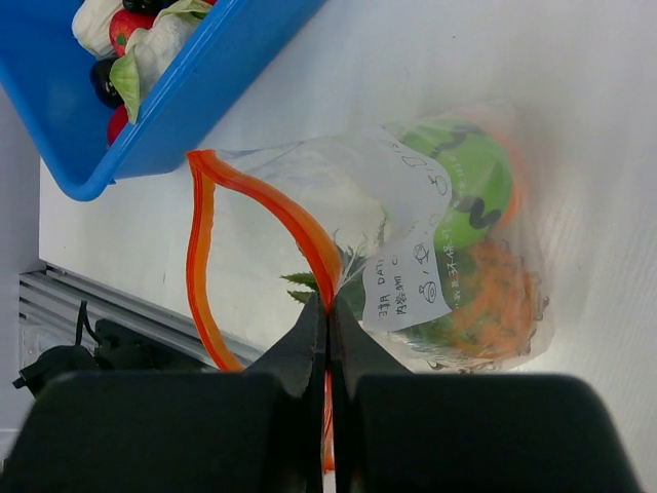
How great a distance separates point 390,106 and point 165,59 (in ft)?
0.691

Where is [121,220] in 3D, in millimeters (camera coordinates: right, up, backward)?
(-295, 43, -559)

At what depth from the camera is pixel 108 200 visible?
566 mm

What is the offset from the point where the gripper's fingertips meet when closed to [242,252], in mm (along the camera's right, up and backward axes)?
(-104, 18, -325)

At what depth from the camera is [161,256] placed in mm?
533

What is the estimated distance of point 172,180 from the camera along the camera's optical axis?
1.670 feet

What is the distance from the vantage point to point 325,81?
1.336ft

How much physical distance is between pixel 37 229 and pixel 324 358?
2.568 feet

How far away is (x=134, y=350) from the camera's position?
53.8cm

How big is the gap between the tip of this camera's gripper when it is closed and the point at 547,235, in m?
0.265

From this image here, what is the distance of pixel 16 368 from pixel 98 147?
1.682ft

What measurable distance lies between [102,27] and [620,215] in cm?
57.4

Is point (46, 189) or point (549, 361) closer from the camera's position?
point (549, 361)

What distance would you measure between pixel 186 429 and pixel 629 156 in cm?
37.8

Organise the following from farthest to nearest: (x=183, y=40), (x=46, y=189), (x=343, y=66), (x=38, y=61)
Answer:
(x=46, y=189) > (x=38, y=61) > (x=343, y=66) > (x=183, y=40)

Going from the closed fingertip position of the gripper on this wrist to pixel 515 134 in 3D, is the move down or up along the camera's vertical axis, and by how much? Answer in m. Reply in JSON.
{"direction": "up", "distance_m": 0.117}

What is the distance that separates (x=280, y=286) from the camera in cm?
45.7

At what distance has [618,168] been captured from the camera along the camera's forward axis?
0.312 meters

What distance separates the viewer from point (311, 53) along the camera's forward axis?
0.411 metres

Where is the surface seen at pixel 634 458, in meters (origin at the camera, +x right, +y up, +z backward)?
(0.250, -0.172, -0.329)

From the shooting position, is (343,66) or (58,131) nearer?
(343,66)

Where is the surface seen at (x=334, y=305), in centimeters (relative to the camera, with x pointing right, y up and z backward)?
(0.0, -1.7, -12.8)

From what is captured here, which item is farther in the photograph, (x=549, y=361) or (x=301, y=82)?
(x=301, y=82)

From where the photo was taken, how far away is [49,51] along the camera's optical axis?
1.563 feet

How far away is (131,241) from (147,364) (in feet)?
0.554

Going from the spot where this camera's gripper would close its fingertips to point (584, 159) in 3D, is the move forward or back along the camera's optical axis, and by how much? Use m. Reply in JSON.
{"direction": "forward", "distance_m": 0.171}

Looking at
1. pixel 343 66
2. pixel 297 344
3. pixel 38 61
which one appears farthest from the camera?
pixel 38 61
